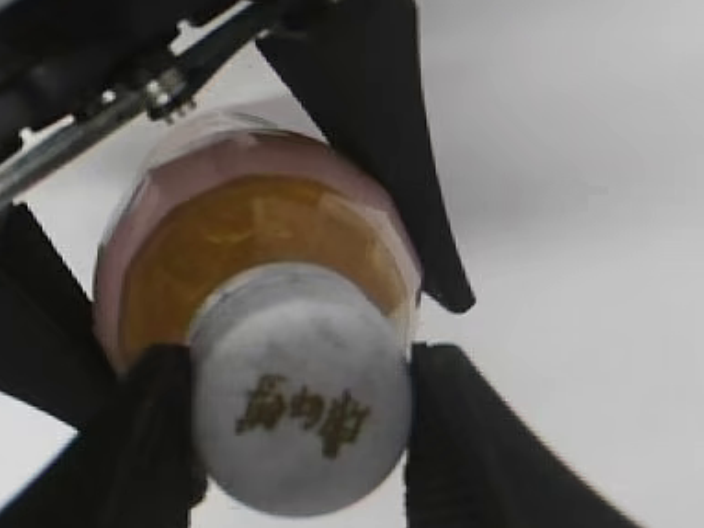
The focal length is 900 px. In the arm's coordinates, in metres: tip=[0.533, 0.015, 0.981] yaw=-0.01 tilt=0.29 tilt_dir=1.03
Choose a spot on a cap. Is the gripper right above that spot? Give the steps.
Cap: at (298, 411)
Where the gripper would land: (302, 415)
Error right in the image ≈ -0.002 m
Error up in the image ≈ 0.003 m
Image right, in the arm's axes = (cos(yaw), sin(yaw)) = (cos(-0.01), sin(-0.01)) = (1.000, -0.010)
Image up, in the arm's axes = (-sin(yaw), cos(yaw)) = (0.010, 1.000)
Move = error right · image right + error up · image up = -0.002 · (1.000, -0.010) + 0.003 · (0.010, 1.000) = (-0.002, 0.003) m
New position = tip + move = (0.533, 0.015) + (-0.002, 0.003) = (0.531, 0.018) m
Distance to move = √((-0.002)² + 0.003²) = 0.004 m
Lined up (within 0.02 m)? 0.004 < 0.02, so yes
